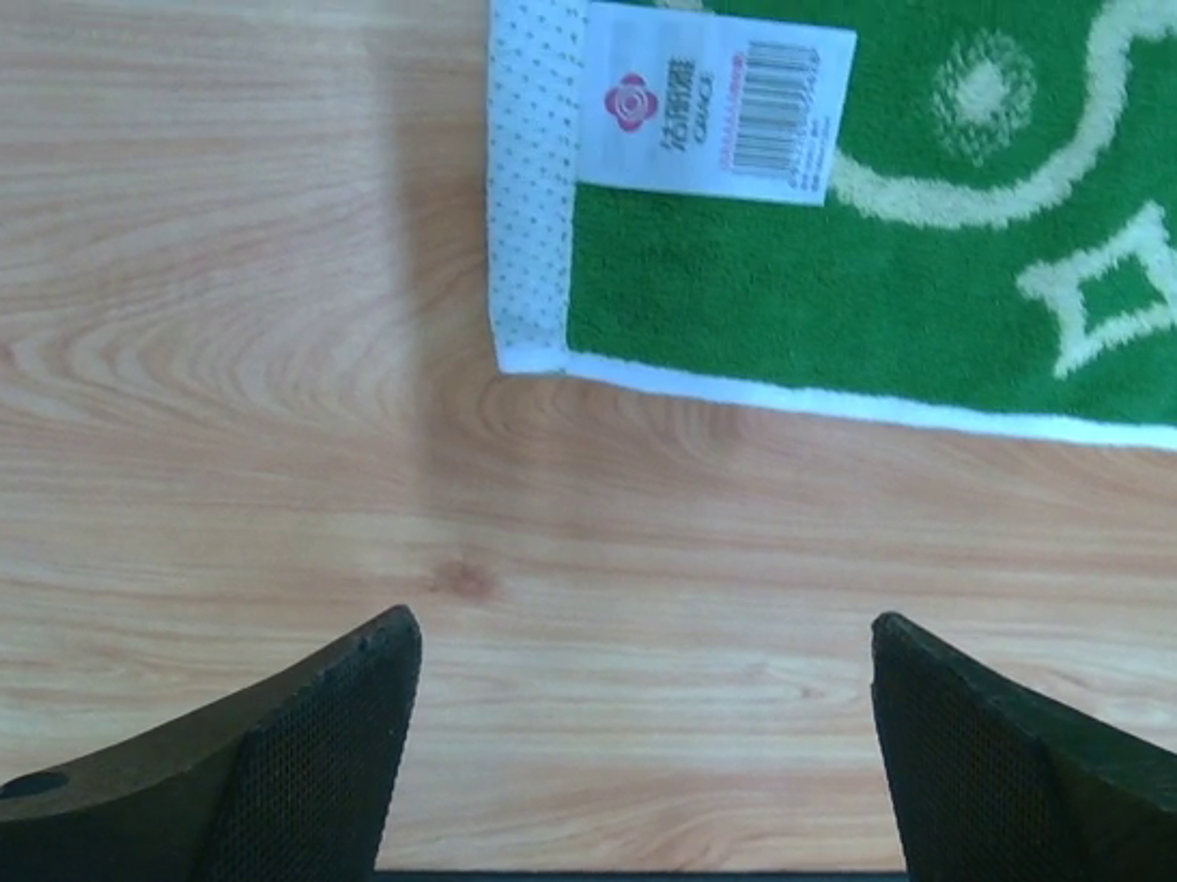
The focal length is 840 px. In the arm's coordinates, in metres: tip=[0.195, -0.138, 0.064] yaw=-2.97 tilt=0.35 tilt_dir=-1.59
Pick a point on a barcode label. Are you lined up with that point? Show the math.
Barcode label: at (775, 87)
Going straight down, the gripper lands at: (628, 487)
Gap right in the picture ~ 0.027 m
Gap up in the picture ~ 0.085 m
Picture right, in the arm's axes = (cos(yaw), sin(yaw)) = (cos(-2.97), sin(-2.97)) = (-0.985, -0.171)
Picture up, in the arm's axes = (-sin(yaw), cos(yaw)) = (0.171, -0.985)
Move = gap right * picture right + gap up * picture up = 0.027 * (-0.985, -0.171) + 0.085 * (0.171, -0.985) = (-0.012, -0.088) m
Target = tip + move = (0.195, -0.138) + (-0.012, -0.088) = (0.183, -0.226) m
Distance to move = sqrt((-0.012)**2 + (-0.088)**2) = 0.089 m
Lined up (within 0.02 m)? 0.089 >= 0.02, so no
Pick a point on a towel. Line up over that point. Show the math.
Towel: at (1061, 246)
Going straight down, the gripper lands at: (628, 487)
Gap right in the picture ~ 0.089 m
Gap up in the picture ~ 0.057 m
Picture right, in the arm's axes = (cos(yaw), sin(yaw)) = (cos(-2.97), sin(-2.97)) = (-0.985, -0.171)
Picture up, in the arm's axes = (-sin(yaw), cos(yaw)) = (0.171, -0.985)
Move = gap right * picture right + gap up * picture up = 0.089 * (-0.985, -0.171) + 0.057 * (0.171, -0.985) = (-0.078, -0.071) m
Target = tip + move = (0.195, -0.138) + (-0.078, -0.071) = (0.117, -0.209) m
Distance to move = sqrt((-0.078)**2 + (-0.071)**2) = 0.105 m
Lined up already (within 0.02 m)? 0.105 >= 0.02, so no
